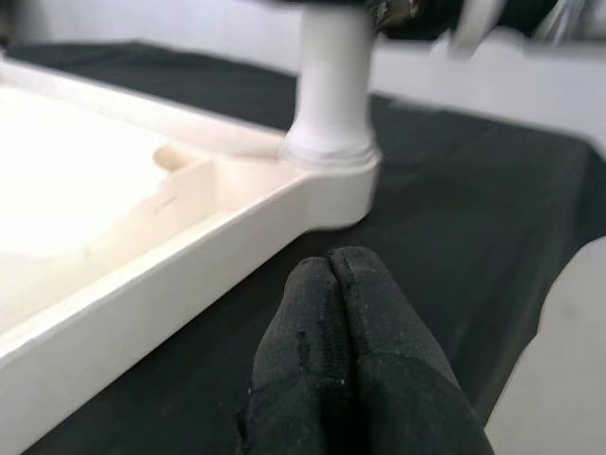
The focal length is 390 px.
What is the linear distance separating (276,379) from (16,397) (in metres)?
0.119

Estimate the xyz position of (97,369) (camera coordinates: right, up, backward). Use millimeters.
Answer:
(-79, -54, -144)

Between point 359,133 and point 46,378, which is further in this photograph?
point 359,133

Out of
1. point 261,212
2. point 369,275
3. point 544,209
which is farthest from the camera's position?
point 544,209

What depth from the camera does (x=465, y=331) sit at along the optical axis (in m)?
0.203

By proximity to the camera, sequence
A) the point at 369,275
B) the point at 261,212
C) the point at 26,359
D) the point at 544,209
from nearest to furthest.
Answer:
the point at 369,275 < the point at 26,359 < the point at 261,212 < the point at 544,209

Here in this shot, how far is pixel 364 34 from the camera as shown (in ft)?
0.662

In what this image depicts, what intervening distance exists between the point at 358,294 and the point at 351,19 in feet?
0.561

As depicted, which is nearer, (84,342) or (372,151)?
(84,342)

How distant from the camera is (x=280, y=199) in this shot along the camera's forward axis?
21.3 cm

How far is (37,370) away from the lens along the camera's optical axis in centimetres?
13.3

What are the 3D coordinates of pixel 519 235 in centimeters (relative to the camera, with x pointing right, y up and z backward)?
(15.6, -0.7, -28.3)

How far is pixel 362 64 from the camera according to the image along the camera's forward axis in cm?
21.4

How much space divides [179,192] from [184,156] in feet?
0.121

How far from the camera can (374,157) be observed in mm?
251

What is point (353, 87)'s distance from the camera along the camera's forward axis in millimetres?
220

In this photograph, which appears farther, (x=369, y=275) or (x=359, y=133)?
(x=359, y=133)

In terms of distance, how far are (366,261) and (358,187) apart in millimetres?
166

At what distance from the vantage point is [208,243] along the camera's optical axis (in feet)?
0.557

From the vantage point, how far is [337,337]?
0.216ft

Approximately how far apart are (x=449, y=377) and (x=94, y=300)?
119mm

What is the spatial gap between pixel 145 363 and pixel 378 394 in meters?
0.139

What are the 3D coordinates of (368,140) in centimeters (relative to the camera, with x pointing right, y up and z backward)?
(3.9, 5.4, -24.3)
